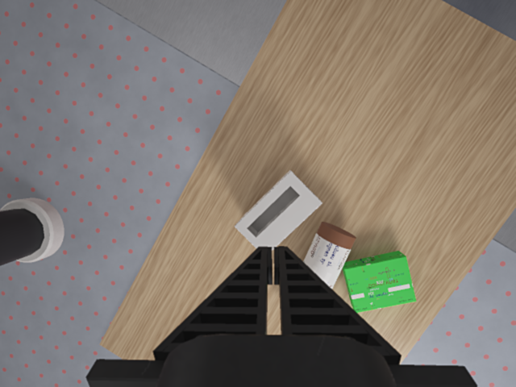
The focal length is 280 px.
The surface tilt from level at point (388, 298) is 0°.
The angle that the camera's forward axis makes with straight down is 8°.
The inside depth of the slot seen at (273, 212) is 2.4 cm.
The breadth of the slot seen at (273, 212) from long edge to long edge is 1.5 cm.
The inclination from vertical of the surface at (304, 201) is 90°.
